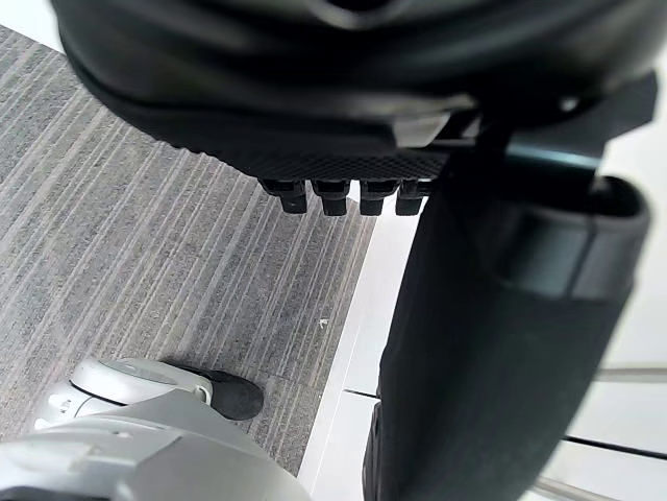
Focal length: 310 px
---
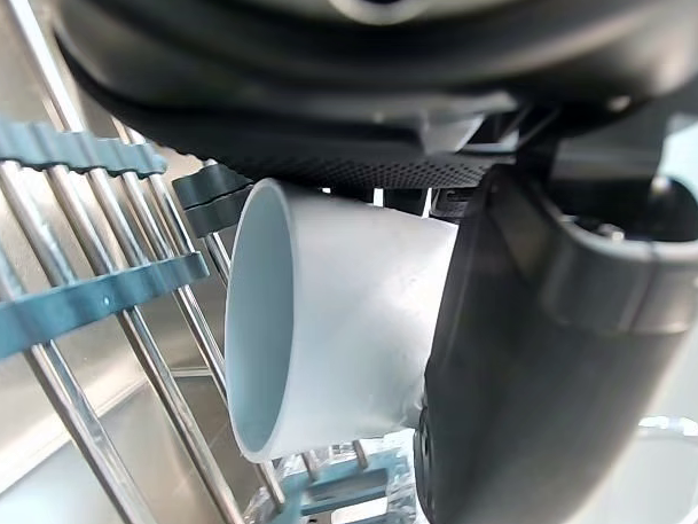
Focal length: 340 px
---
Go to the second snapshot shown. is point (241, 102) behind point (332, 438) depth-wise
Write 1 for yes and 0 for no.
0
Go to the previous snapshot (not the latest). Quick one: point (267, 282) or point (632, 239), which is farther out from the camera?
Point (267, 282), by depth.
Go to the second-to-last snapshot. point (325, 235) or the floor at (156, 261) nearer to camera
Pretty sure it's the floor at (156, 261).
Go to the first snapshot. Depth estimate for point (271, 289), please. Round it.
64 cm, roughly.
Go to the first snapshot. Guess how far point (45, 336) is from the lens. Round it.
The camera is 49 cm from point (45, 336).
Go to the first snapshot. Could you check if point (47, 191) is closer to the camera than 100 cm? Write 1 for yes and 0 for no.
1
